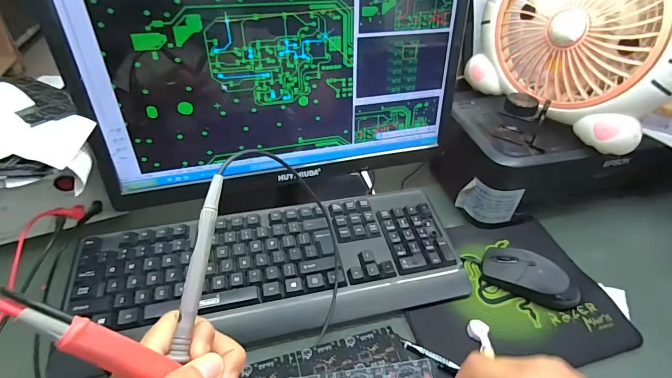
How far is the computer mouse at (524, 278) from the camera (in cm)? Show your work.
Edges: (482, 256), (580, 297)
Real size ~ 13.1 cm
Size in pixels = sqrt((580 - 482)**2 + (297 - 256)**2) = 106 px
Focal length ~ 370 px
Distance from the camera = focal length * real size / size in pixels = 370 * 13.1 / 106 = 45.7 cm
